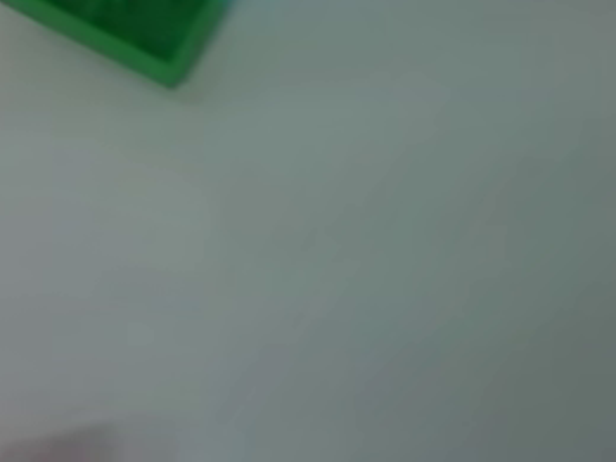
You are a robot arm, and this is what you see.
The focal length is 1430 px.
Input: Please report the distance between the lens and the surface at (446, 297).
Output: 22.1cm
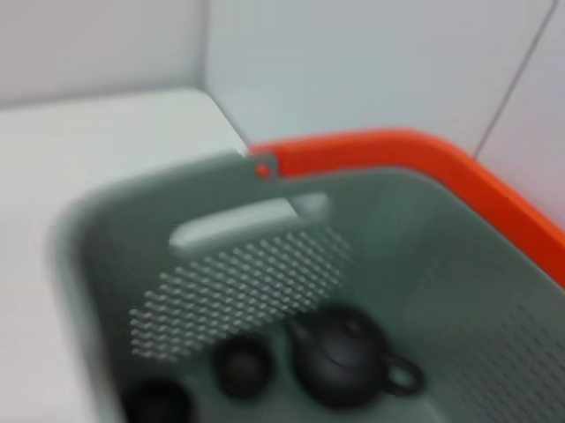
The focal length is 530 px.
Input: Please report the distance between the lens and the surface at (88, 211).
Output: 27.0cm
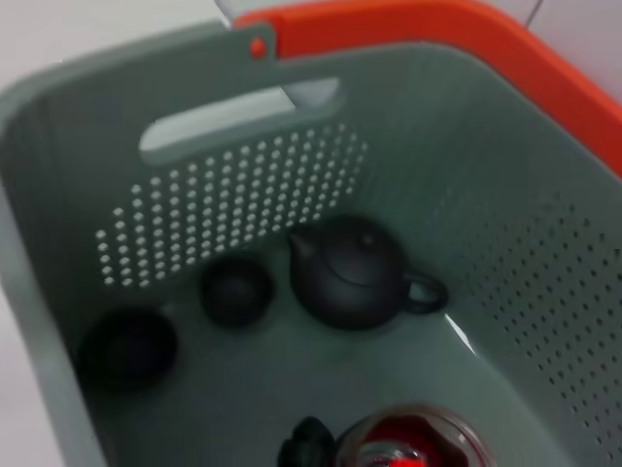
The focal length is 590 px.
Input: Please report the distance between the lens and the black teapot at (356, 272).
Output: 36.6cm
